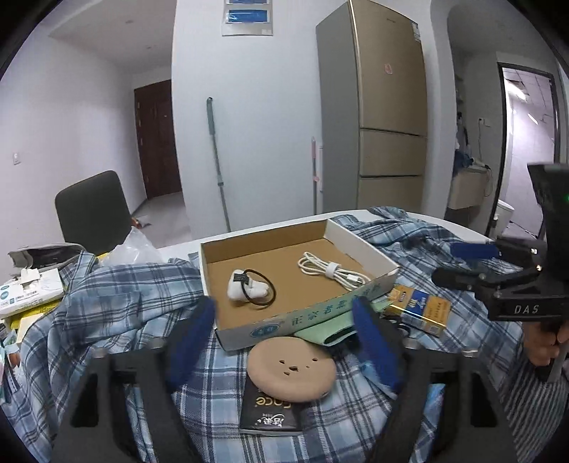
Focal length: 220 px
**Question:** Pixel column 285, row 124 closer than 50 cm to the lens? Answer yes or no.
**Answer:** No.

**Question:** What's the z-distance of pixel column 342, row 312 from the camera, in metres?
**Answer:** 0.240 m from the camera.

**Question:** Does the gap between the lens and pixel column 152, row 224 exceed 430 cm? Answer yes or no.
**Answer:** No.

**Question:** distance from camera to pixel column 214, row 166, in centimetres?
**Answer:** Looks like 123.9 cm.

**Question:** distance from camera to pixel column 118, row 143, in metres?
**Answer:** About 2.212 m from the camera.

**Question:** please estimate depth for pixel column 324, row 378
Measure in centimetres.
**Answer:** It's 15.0 cm away.

